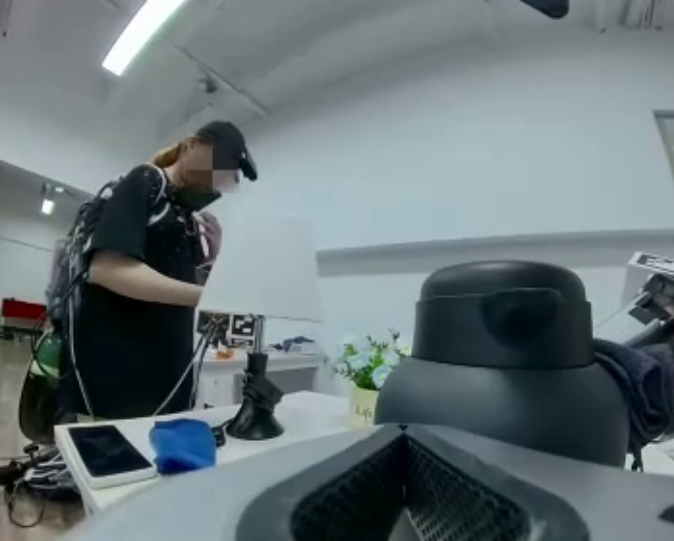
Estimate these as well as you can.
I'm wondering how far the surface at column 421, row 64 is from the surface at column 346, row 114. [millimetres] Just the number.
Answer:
753
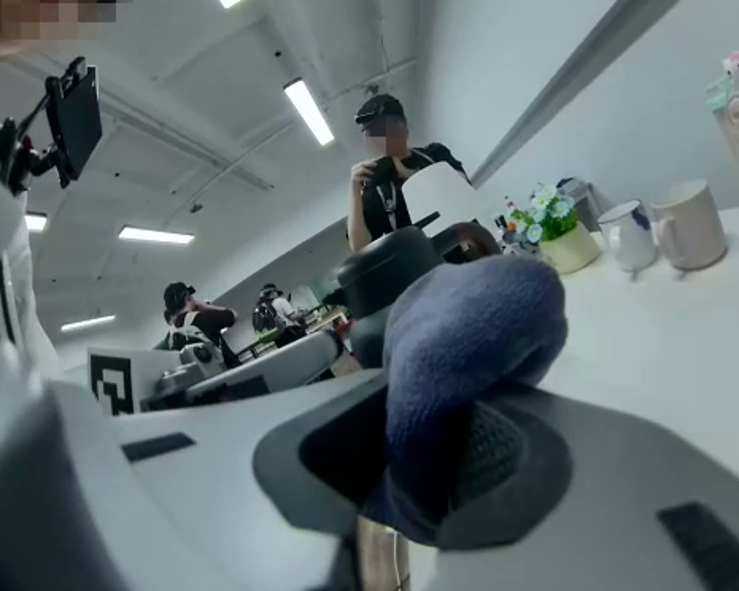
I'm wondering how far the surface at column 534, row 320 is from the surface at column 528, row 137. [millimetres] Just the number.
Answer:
2493
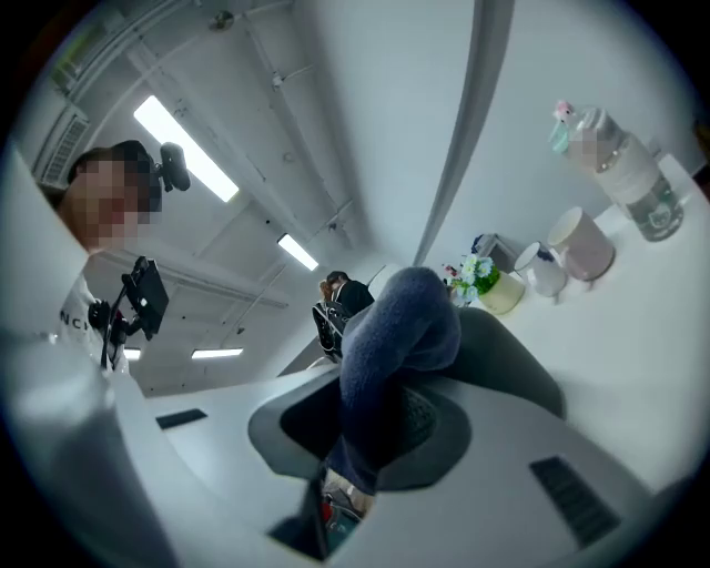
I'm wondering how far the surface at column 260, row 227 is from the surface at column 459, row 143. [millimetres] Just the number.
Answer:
2939
